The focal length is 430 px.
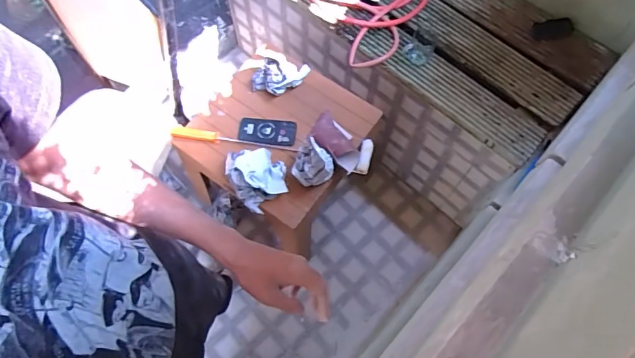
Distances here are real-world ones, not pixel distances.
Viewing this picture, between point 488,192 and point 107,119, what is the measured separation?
1.179 m

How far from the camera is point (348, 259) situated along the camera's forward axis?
1.628m

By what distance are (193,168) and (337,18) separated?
0.630 meters

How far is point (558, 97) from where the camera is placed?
122.7cm

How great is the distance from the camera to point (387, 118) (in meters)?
1.441

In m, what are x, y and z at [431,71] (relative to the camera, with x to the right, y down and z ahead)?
(0.343, -0.323, 1.280)

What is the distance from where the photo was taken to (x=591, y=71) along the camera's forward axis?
4.025 ft

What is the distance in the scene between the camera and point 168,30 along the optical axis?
37.80 inches

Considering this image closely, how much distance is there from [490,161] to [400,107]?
1.079ft

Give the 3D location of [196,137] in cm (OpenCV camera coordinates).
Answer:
(-35.3, -12.2, 124.1)

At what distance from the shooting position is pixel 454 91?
1.262 metres

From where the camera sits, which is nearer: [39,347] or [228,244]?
[39,347]

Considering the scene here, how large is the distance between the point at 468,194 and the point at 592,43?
22.82 inches

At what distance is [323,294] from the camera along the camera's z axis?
568 mm

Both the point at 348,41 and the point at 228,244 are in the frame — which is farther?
the point at 348,41

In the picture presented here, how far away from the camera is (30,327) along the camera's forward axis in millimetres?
291

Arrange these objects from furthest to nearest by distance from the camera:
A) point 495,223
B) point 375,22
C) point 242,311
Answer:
point 242,311
point 375,22
point 495,223

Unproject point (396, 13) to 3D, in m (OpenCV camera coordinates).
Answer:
(0.251, -0.521, 1.349)

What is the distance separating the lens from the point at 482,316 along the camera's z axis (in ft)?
1.499

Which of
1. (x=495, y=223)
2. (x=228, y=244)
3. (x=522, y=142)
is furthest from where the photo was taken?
(x=522, y=142)

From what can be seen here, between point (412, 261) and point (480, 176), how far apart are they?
433mm

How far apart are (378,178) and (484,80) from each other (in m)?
0.590

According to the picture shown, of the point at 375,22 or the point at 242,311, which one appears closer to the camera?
the point at 375,22
